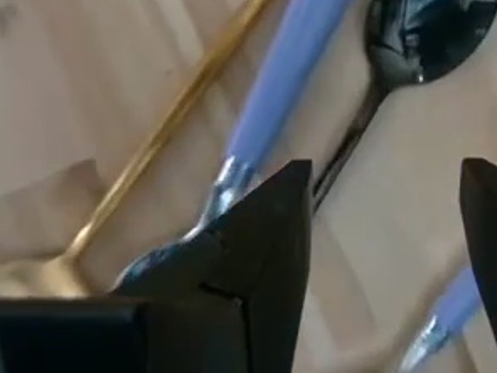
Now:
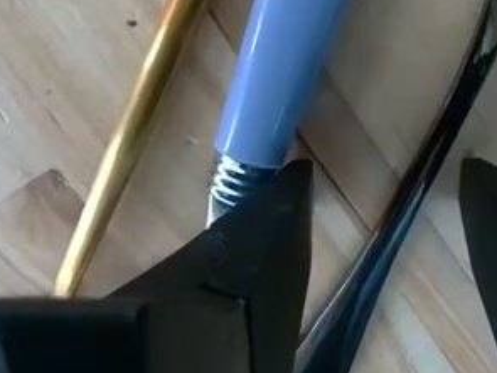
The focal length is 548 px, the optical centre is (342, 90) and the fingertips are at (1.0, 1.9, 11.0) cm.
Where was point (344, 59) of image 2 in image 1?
[289, 115]
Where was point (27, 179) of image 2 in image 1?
[71, 164]
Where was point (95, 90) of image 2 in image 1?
[136, 110]
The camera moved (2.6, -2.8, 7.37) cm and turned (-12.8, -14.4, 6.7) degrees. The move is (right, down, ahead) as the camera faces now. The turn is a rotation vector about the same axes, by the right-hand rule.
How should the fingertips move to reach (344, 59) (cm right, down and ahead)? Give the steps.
Same point in image 1: (289, 115)
Lens distortion: small
Corrected for the turn = (289, 115) rotated by (12.8, 14.4, -6.7) degrees = (424, -11)
Parallax in x = 424 - 344 = 80 px
Pixels from centre = 424 - 342 = 82 px
Depth = (focal length * move right - pixels from centre * move ahead) / parallax = (548 * 2.6 - 82 * 7.37) / 80 = (1424.8 - 604.34) / 80 = 820.46 / 80 = 10.3 cm
Right of the camera = (x - centre x) * depth / focal length = (344 - 342) * 10.3 / 548 = 0.0 cm
Down from the camera = (y - centre y) * depth / focal length = (59 - 90) * 10.3 / 548 = -0.6 cm
From the fingertips = (right, down, depth) - fingertips = (0.0, -0.6, 10.3) - (1.0, 1.9, 11.0) = (-1.0, -2.5, -0.7) cm
Between the fingers? no
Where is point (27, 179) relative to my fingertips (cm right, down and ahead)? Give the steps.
Same point in image 1: (71, 164)
Lens distortion: small
Corrected for the turn = (71, 164) rotated by (12.8, 14.4, -6.7) degrees = (231, 60)
Parallax in x = 231 - 27 = 204 px
Pixels from centre = 231 - 342 = -111 px
Depth = (focal length * move right - pixels from centre * move ahead) / parallax = (548 * 2.6 - (-111) * 7.37) / 204 = (1424.8 - (-818.07)) / 204 = 2242.87 / 204 = 11.0 cm
Right of the camera = (x - centre x) * depth / focal length = (27 - 342) * 11.0 / 548 = -6.3 cm
Down from the camera = (y - centre y) * depth / focal length = (179 - 90) * 11.0 / 548 = 1.8 cm
From the fingertips = (right, down, depth) - fingertips = (-6.3, 1.8, 11.0) - (1.0, 1.9, 11.0) = (-7.3, -0.1, 0.0) cm
Between the fingers? no
